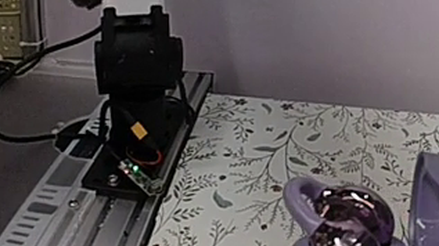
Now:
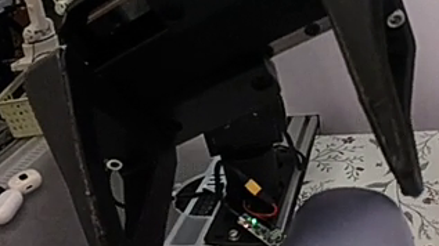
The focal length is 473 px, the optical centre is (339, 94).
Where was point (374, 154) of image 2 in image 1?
[264, 118]
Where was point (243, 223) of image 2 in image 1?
[123, 168]
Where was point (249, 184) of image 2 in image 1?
[136, 127]
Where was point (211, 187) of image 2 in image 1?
[94, 130]
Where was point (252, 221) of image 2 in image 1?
[133, 168]
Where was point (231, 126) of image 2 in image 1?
[126, 63]
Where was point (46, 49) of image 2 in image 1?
out of view
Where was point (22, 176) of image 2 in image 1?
out of view
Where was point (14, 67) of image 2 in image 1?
out of view
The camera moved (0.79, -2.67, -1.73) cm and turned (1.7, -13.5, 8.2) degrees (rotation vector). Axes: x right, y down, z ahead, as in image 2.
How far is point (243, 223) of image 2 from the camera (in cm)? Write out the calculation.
Match in image 1: (123, 168)
Lens distortion: too large to triangulate
Depth by eye ≈ 46.8 cm
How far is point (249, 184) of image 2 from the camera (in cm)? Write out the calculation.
Match in image 1: (136, 127)
Lens distortion: too large to triangulate
Depth by eye ≈ 45.8 cm
